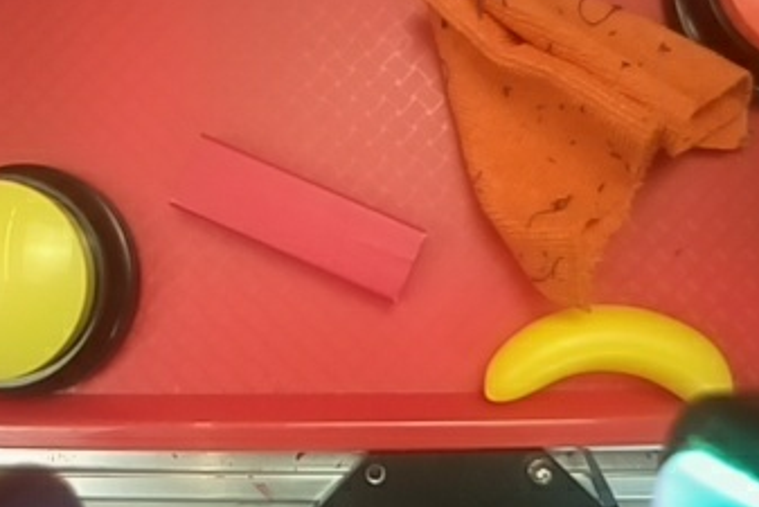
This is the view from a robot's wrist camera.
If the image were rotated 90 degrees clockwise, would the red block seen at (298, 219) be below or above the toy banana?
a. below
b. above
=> b
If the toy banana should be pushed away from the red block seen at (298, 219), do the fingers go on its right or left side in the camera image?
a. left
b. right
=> a
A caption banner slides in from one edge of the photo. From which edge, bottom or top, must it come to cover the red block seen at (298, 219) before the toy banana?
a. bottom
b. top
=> b
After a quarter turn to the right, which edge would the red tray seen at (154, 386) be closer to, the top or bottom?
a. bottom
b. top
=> b
